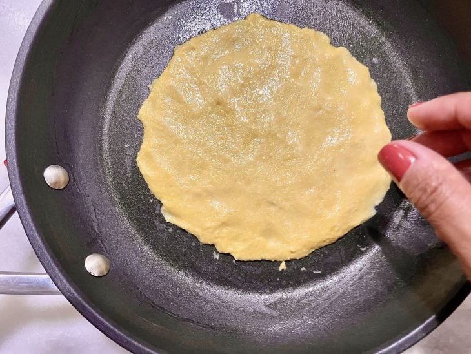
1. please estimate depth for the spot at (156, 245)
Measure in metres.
0.329 metres.
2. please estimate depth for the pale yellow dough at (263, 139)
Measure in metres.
0.321 metres.
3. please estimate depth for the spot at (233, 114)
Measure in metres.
0.323 metres.
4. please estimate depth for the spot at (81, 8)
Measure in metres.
0.306 metres.
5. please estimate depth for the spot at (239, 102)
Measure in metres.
0.323 metres.
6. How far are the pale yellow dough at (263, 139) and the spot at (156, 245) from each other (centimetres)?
9.0 centimetres.
